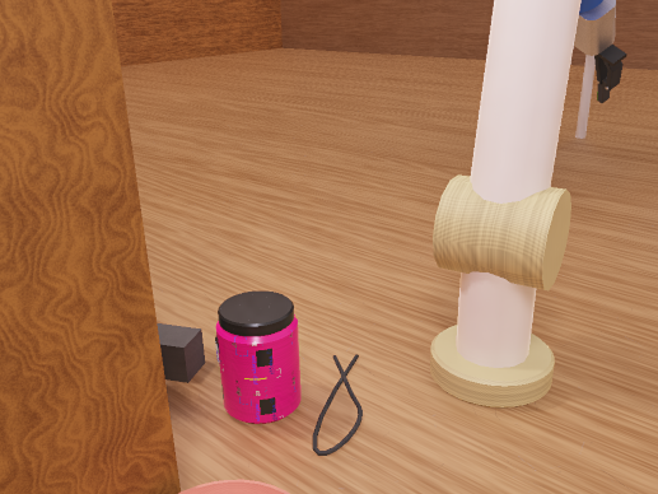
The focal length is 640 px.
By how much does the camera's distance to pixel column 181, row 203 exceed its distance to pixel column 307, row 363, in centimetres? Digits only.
61.2
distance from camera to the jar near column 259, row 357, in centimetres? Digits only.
64.5
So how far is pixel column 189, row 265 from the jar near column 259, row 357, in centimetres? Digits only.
47.6
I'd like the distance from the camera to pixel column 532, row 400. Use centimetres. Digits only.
70.2
